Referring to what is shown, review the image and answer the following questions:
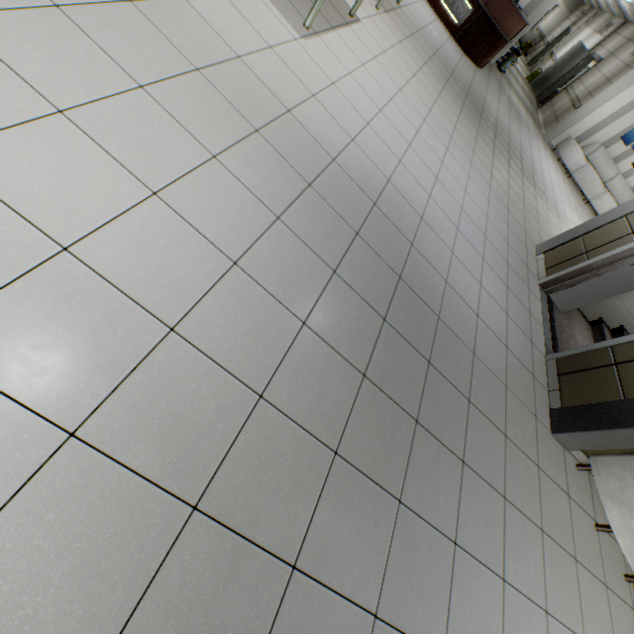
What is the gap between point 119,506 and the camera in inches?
41.9

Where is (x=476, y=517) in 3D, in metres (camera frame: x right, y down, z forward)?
(1.05, 1.31, 2.07)

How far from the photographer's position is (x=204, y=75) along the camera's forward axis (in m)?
2.08

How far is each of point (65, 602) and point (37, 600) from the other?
0.07 metres

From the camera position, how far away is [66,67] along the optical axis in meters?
1.53

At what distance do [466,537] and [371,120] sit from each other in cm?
372

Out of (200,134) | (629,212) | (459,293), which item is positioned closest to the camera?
(200,134)

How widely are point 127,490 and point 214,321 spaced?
728mm

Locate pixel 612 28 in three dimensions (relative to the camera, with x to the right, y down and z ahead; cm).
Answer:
(1206, -1178, 1293)

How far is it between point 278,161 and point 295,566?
2300 mm

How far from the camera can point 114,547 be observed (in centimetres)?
102

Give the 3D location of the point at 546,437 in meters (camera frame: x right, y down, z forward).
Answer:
(2.21, 1.16, 3.05)

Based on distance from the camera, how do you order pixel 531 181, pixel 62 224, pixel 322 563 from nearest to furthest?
1. pixel 62 224
2. pixel 322 563
3. pixel 531 181

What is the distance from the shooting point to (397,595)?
5.06 ft

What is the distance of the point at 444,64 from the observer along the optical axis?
20.5 ft

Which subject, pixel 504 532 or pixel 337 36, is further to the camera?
pixel 337 36

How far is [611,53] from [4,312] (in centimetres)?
1804

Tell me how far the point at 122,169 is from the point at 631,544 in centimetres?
465

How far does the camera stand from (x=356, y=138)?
9.82 ft

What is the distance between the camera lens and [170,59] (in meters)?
1.96

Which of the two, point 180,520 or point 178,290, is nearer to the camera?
point 180,520

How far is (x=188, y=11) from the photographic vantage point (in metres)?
2.22
